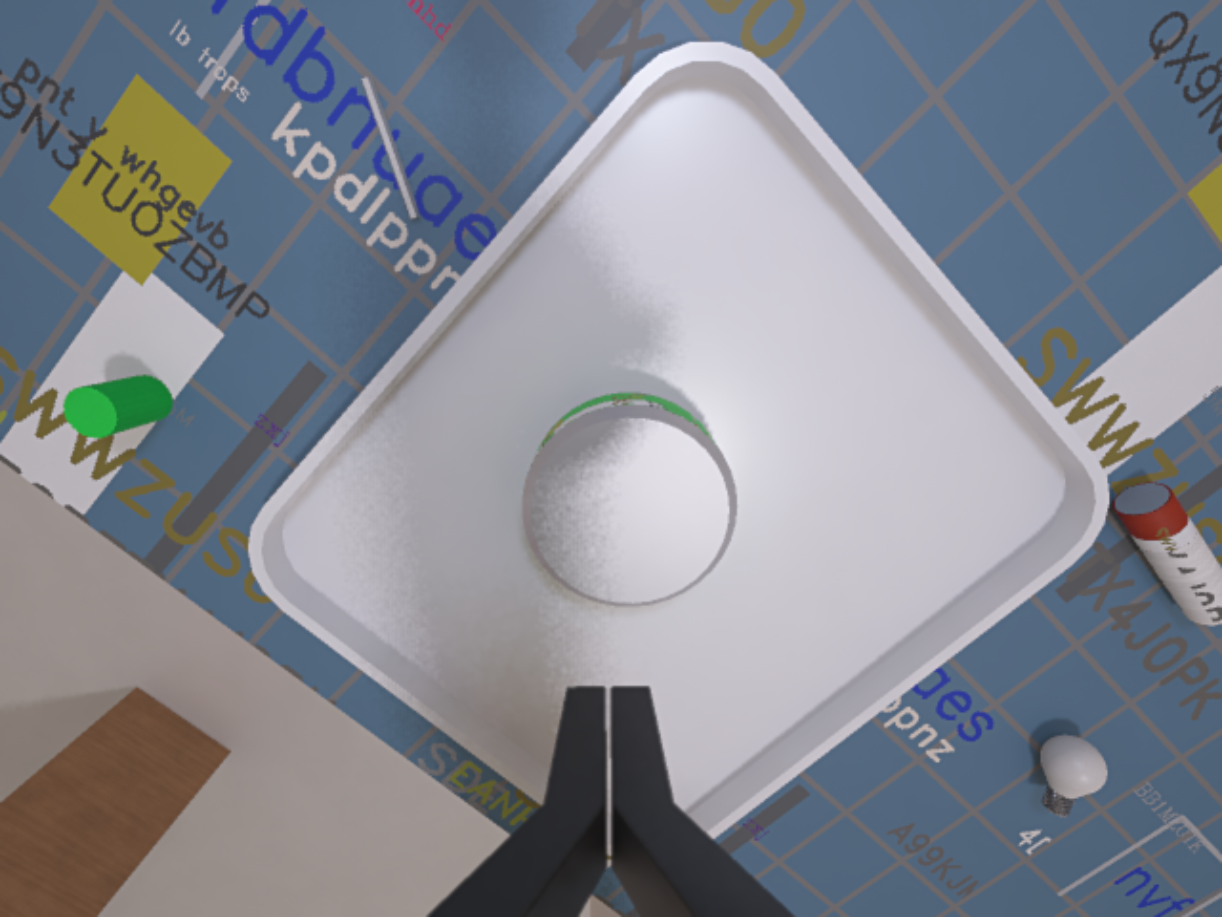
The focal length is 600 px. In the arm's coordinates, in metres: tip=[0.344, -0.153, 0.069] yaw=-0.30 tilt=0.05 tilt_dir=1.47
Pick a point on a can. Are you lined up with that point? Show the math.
Can: at (629, 501)
Where the gripper would land: (610, 506)
Offset right in the image ≈ 0.006 m
Offset up in the image ≈ 0.003 m
Image right, in the arm's axes = (cos(yaw), sin(yaw)) = (cos(-0.30), sin(-0.30)) = (0.955, -0.296)
Image up, in the arm's axes = (-sin(yaw), cos(yaw)) = (0.296, 0.955)
Move = offset right × image right + offset up × image up = 0.006 × (0.955, -0.296) + 0.003 × (0.296, 0.955) = (0.007, 0.001) m
Target = tip + move = (0.344, -0.153) + (0.007, 0.001) = (0.351, -0.152) m
Distance to move = √(0.007² + 0.001²) = 0.007 m
Lined up (within 0.02 m)? 0.007 < 0.02, so yes
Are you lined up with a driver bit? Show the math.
Driver bit: at (390, 148)
Where the gripper would land: (610, 506)
Offset right in the image ≈ -0.084 m
Offset up in the image ≈ 0.132 m
Image right, in the arm's axes = (cos(yaw), sin(yaw)) = (cos(-0.30), sin(-0.30)) = (0.955, -0.296)
Image up, in the arm's axes = (-sin(yaw), cos(yaw)) = (0.296, 0.955)
Move = offset right × image right + offset up × image up = -0.084 × (0.955, -0.296) + 0.132 × (0.296, 0.955) = (-0.041, 0.151) m
Target = tip + move = (0.344, -0.153) + (-0.041, 0.151) = (0.303, -0.002) m
Distance to move = √((-0.041)² + 0.151²) = 0.156 m
Lined up (within 0.02 m)? 0.156 ≥ 0.02, so no
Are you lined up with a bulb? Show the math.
Bulb: at (1070, 772)
Where the gripper would land: (610, 506)
Offset right in the image ≈ 0.219 m
Offset up in the image ≈ -0.140 m
Image right, in the arm's axes = (cos(yaw), sin(yaw)) = (cos(-0.30), sin(-0.30)) = (0.955, -0.296)
Image up, in the arm's axes = (-sin(yaw), cos(yaw)) = (0.296, 0.955)
Move = offset right × image right + offset up × image up = 0.219 × (0.955, -0.296) + (-0.140) × (0.296, 0.955) = (0.168, -0.199) m
Target = tip + move = (0.344, -0.153) + (0.168, -0.199) = (0.512, -0.352) m
Distance to move = √(0.168² + (-0.199)²) = 0.260 m
Lined up (within 0.02 m)? 0.260 ≥ 0.02, so no
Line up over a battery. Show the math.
Battery: at (1173, 549)
Where the gripper would land: (610, 506)
Offset right in the image ≈ 0.240 m
Offset up in the image ≈ -0.025 m
Image right, in the arm's axes = (cos(yaw), sin(yaw)) = (cos(-0.30), sin(-0.30)) = (0.955, -0.296)
Image up, in the arm's axes = (-sin(yaw), cos(yaw)) = (0.296, 0.955)
Move = offset right × image right + offset up × image up = 0.240 × (0.955, -0.296) + (-0.025) × (0.296, 0.955) = (0.222, -0.095) m
Target = tip + move = (0.344, -0.153) + (0.222, -0.095) = (0.566, -0.248) m
Distance to move = √(0.222² + (-0.095)²) = 0.241 m
Lined up already (within 0.02 m)? 0.241 ≥ 0.02, so no
